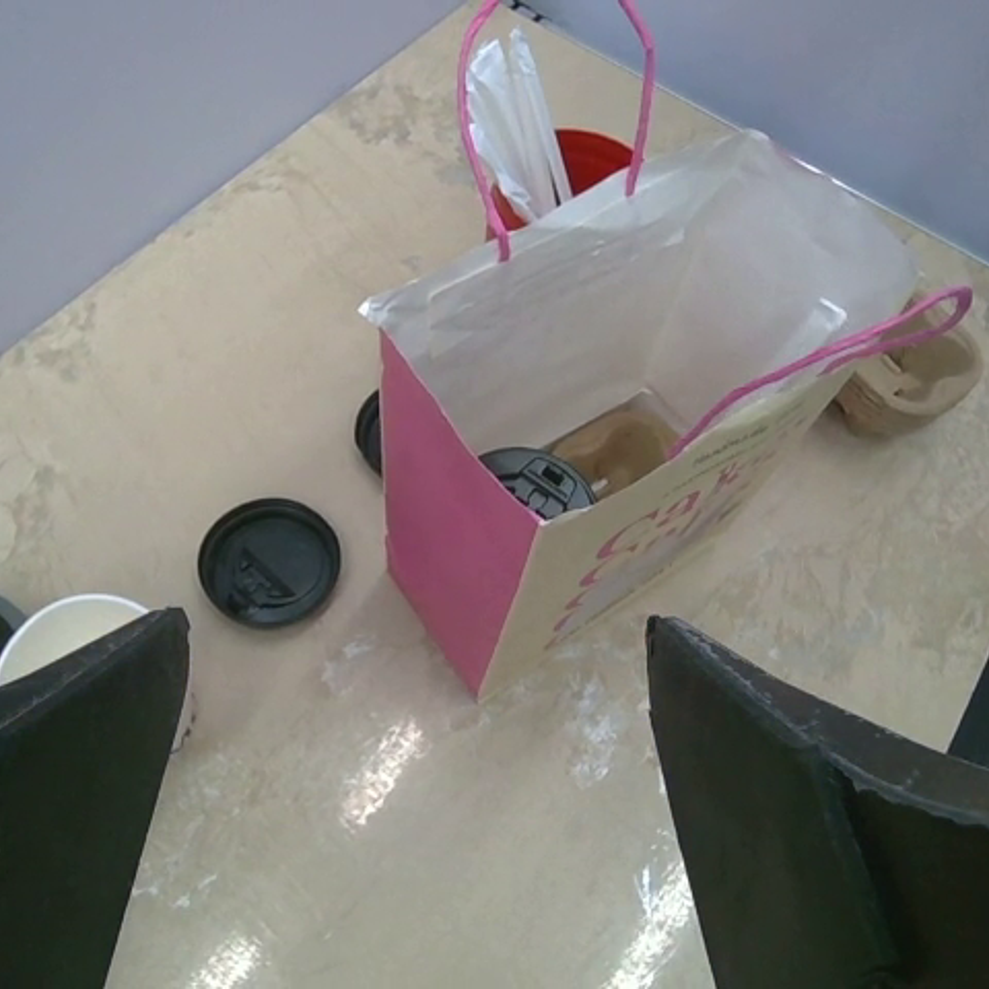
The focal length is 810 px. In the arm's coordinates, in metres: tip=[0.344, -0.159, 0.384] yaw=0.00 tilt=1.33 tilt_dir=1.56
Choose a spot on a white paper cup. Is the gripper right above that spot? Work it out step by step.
White paper cup: pixel (71, 623)
Going straight down, the gripper lands at: (420, 836)
Error right in the picture ≈ -0.179 m
Error up in the picture ≈ 0.090 m
Picture right, in the arm's axes = (cos(yaw), sin(yaw)) = (cos(0.00), sin(0.00)) = (1.000, 0.000)
Picture up, in the arm's axes = (-sin(yaw), cos(yaw)) = (0.000, 1.000)
Move = error right × picture right + error up × picture up = -0.179 × (1.000, 0.000) + 0.090 × (0.000, 1.000) = (-0.179, 0.090) m
Goal = tip + move = (0.344, -0.159) + (-0.179, 0.090) = (0.165, -0.069) m
Distance to move = √((-0.179)² + 0.090²) = 0.200 m
Lined up (within 0.02 m)? 0.200 ≥ 0.02, so no
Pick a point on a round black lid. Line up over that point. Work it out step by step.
Round black lid: pixel (268, 561)
Going straight down, the gripper lands at: (420, 836)
Error right in the picture ≈ -0.104 m
Error up in the picture ≈ 0.171 m
Picture right, in the arm's axes = (cos(yaw), sin(yaw)) = (cos(0.00), sin(0.00)) = (1.000, 0.000)
Picture up, in the arm's axes = (-sin(yaw), cos(yaw)) = (0.000, 1.000)
Move = error right × picture right + error up × picture up = -0.104 × (1.000, 0.000) + 0.171 × (0.000, 1.000) = (-0.104, 0.171) m
Goal = tip + move = (0.344, -0.159) + (-0.104, 0.171) = (0.240, 0.012) m
Distance to move = √((-0.104)² + 0.171²) = 0.200 m
Lined up already (within 0.02 m)? 0.200 ≥ 0.02, so no
